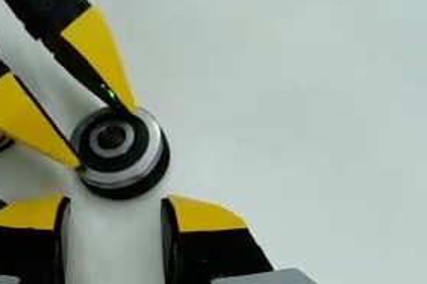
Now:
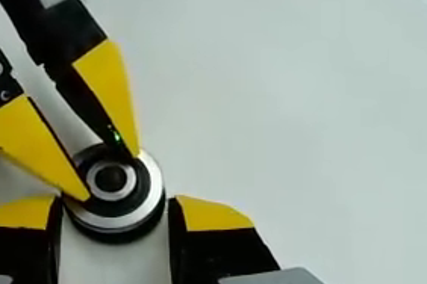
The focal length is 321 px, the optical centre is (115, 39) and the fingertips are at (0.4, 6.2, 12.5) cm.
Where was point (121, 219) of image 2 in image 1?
[123, 173]
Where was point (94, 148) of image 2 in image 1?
[98, 112]
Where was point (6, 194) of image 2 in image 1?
[25, 176]
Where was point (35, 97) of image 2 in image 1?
[26, 72]
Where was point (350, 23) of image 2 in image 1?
out of view
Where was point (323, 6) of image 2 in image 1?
out of view
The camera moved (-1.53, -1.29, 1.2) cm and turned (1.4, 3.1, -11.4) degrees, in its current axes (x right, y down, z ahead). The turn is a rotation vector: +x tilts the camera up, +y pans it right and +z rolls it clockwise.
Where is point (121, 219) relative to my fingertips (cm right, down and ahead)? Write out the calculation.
Match in image 1: (123, 173)
Lens distortion: too large to triangulate
Depth ≈ 10.8 cm
Right of the camera ≈ 0.2 cm
Down from the camera ≈ 6.9 cm
Offset = (right, down, depth) - fingertips = (0.2, 6.9, 10.8) - (0.4, 6.2, 12.5) = (-0.2, 0.7, -1.7) cm
If I closed now, would that point be between the fingertips? yes
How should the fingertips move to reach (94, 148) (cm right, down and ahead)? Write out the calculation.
Match in image 1: (98, 112)
Lens distortion: too large to triangulate
Depth ≈ 13.2 cm
Right of the camera ≈ -0.9 cm
Down from the camera ≈ 4.7 cm
Offset = (right, down, depth) - fingertips = (-0.9, 4.7, 13.2) - (0.4, 6.2, 12.5) = (-1.3, -1.5, 0.7) cm
If I closed now, would that point be between the fingertips? maybe
